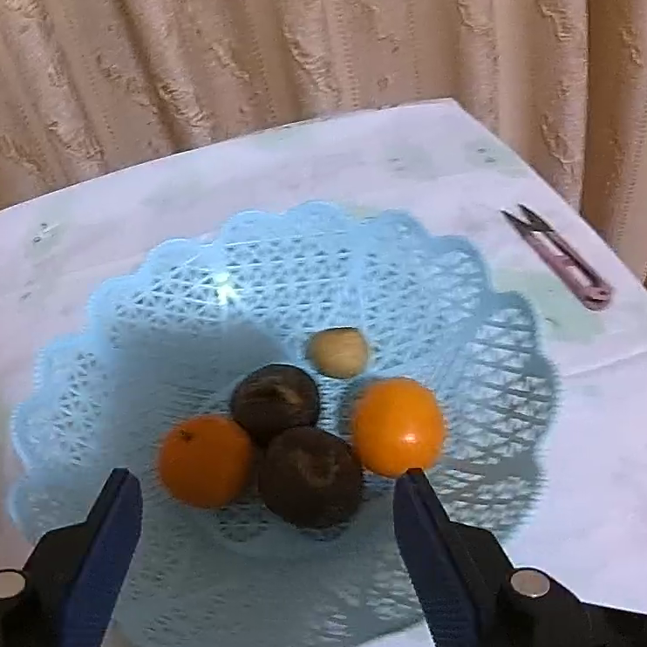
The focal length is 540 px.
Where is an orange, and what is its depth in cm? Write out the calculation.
Pixel: (397, 425)
Edges: (352, 438), (441, 414)
Size in pixels = sqrt((441 - 352)^2 + (438 - 414)^2) = 92 px
Real size: about 3.5 cm
Distance from the camera = focal length * real size / size in pixels = 540 * 3.5 / 92 = 20.5 cm
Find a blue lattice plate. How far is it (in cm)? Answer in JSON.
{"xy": [222, 587], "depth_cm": 18.6}
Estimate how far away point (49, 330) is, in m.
0.34
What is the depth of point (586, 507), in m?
0.18
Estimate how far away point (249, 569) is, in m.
0.20
